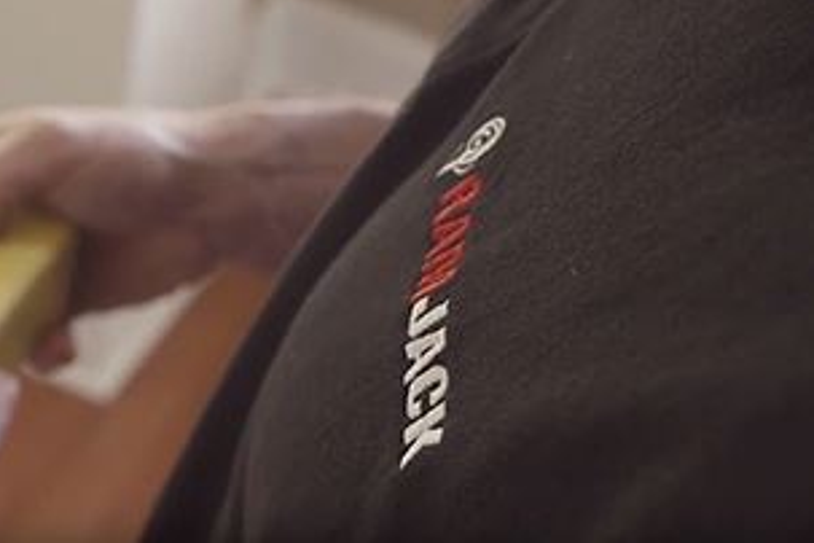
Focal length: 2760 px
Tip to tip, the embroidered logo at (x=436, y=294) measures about 87 mm.
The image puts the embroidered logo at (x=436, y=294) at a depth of 687 mm.
